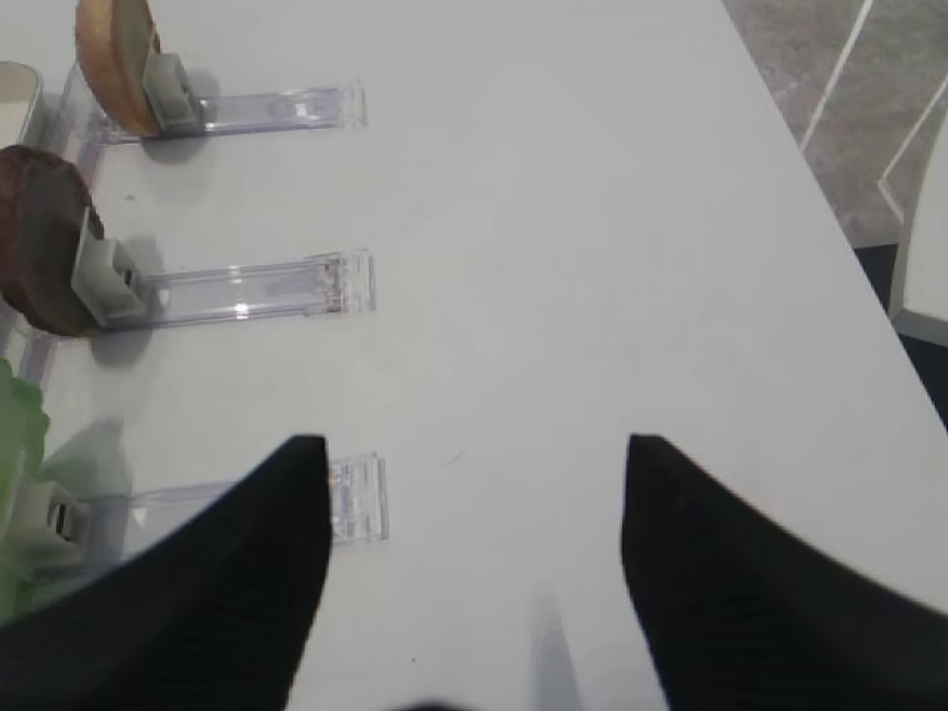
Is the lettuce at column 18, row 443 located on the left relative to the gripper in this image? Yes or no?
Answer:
yes
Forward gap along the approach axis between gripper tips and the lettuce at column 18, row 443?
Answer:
14.9 cm.
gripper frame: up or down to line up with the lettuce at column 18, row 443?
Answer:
Down.
